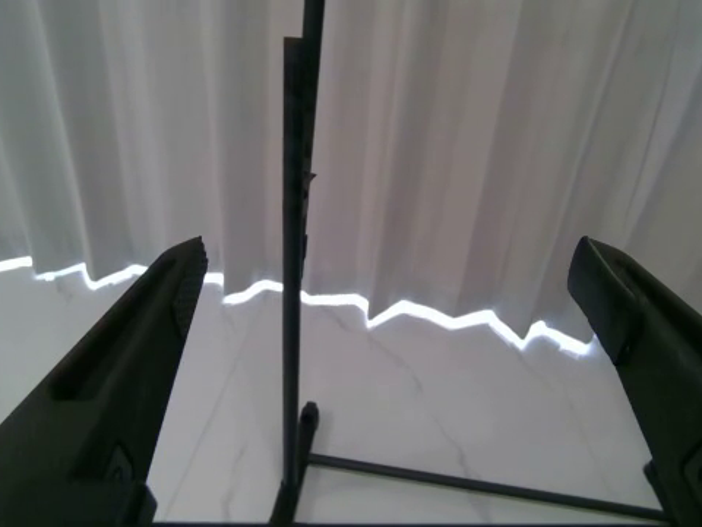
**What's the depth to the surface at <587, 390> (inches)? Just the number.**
46.8

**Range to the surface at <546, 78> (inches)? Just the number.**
42.0

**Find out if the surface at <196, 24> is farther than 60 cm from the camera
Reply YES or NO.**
YES

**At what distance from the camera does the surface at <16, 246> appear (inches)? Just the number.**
54.9

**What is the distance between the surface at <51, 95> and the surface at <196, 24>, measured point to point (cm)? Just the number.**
42.5

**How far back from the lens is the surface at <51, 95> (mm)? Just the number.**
1176

